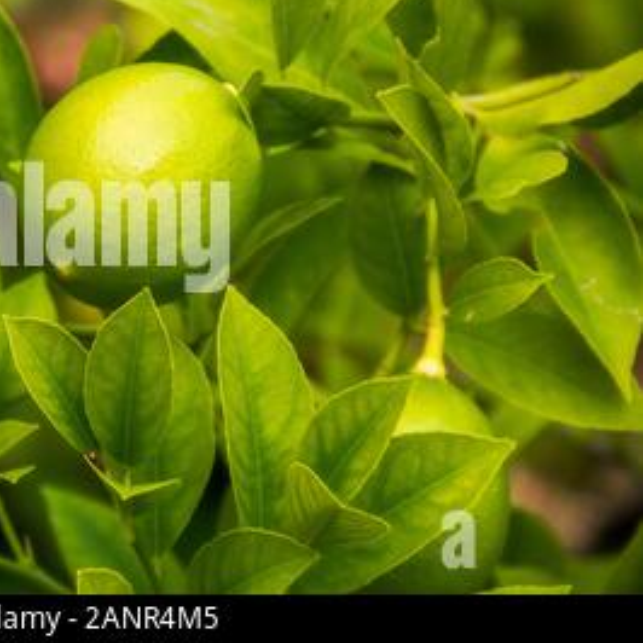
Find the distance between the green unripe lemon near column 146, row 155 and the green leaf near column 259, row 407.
Estimated: 5.8 centimeters.
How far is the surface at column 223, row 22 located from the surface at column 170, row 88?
About 4.3 centimeters apart.
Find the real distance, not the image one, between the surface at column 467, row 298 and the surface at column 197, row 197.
~7.3 centimeters
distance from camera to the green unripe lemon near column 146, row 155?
Maybe 57.4 centimeters.
